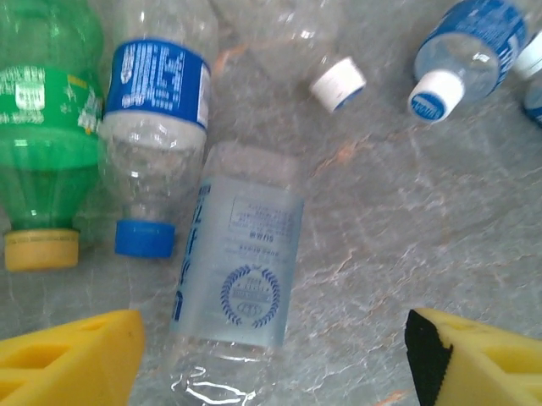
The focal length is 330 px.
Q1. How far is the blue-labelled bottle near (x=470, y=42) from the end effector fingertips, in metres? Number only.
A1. 0.234

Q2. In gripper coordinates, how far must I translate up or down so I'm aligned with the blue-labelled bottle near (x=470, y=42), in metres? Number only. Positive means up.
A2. 0.073

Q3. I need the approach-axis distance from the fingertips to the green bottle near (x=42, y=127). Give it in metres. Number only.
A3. 0.080

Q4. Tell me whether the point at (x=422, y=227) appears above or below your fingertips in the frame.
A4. above

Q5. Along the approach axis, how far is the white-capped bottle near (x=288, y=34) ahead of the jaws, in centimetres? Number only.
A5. 16.0

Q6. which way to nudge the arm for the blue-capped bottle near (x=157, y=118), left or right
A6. left

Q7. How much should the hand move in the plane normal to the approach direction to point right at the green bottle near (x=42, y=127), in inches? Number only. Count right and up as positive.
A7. [-4.1, 1.5]

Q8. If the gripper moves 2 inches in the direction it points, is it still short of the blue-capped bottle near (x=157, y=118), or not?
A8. yes

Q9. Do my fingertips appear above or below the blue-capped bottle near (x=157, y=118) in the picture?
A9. below

